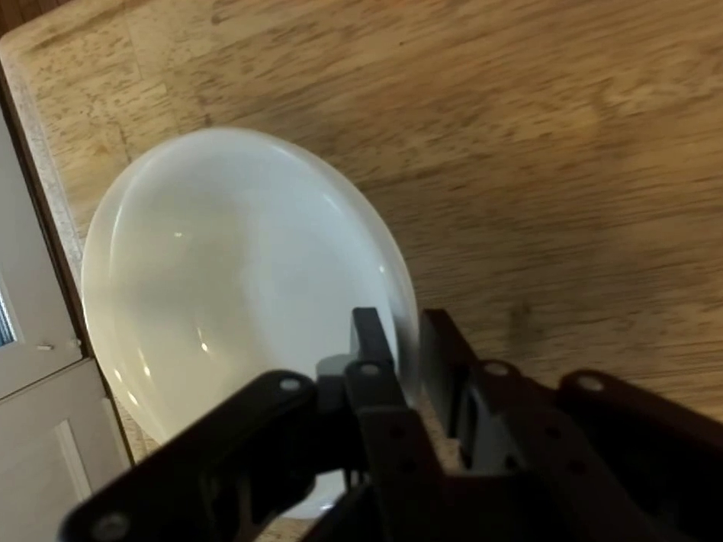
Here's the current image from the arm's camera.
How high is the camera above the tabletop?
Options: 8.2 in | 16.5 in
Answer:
8.2 in
